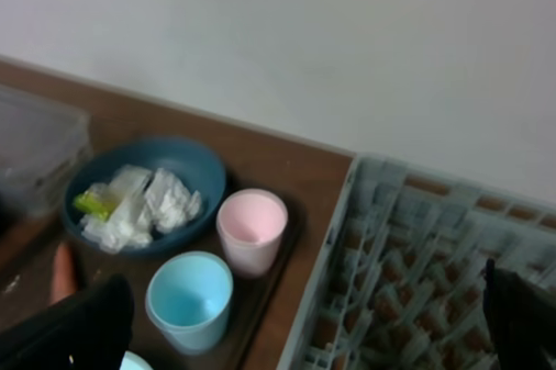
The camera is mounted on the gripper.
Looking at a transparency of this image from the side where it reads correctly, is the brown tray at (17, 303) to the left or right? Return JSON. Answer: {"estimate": "left"}
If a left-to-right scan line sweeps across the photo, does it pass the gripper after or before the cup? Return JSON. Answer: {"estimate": "after"}
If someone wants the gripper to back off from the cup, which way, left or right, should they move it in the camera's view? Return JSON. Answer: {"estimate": "right"}
